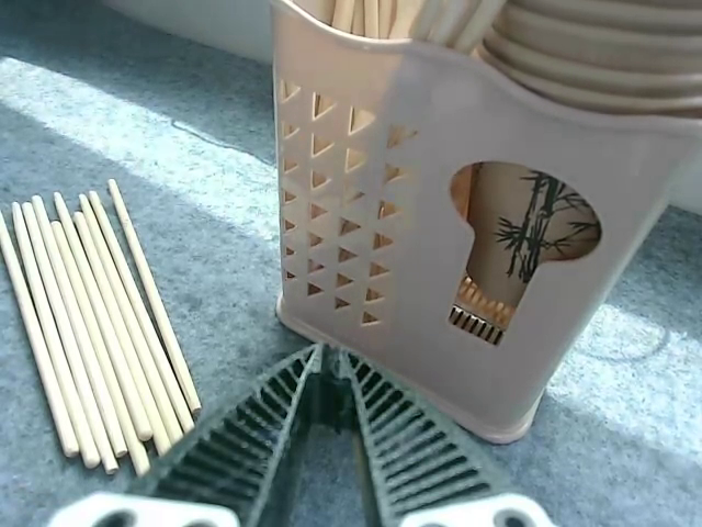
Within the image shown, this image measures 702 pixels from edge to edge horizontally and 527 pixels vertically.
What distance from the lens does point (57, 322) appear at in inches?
9.51

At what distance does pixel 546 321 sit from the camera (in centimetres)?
17.5

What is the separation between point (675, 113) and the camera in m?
0.124

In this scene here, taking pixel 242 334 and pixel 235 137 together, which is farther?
pixel 235 137

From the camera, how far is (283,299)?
0.859 feet

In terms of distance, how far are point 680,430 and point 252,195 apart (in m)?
0.285

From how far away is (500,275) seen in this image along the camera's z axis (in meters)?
0.179

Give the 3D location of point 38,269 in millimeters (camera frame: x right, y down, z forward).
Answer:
(-174, 3, 266)

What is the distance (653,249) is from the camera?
355mm

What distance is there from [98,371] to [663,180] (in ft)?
0.758

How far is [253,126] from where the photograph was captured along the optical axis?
42.1 centimetres

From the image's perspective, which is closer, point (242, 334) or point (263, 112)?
point (242, 334)

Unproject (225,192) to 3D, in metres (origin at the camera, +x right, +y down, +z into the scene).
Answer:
(-0.096, -0.050, 0.345)

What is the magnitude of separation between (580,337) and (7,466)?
27.9 cm

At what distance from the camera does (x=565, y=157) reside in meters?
0.138

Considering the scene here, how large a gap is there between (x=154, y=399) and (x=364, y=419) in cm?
15.2

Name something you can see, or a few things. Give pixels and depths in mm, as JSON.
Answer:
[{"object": "loose chopsticks", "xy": [93, 324], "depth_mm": 244}, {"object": "basket", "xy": [439, 231], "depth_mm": 177}]

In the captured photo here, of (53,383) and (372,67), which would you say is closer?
(372,67)
